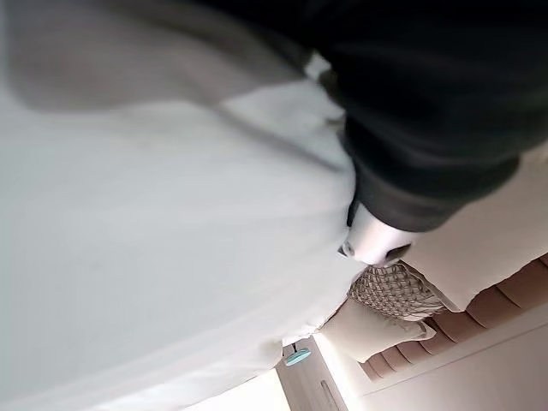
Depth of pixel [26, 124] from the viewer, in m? 0.106 m
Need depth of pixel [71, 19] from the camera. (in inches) 4.0 in
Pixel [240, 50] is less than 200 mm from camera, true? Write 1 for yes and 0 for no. 1
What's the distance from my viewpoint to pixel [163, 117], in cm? 12.9 cm
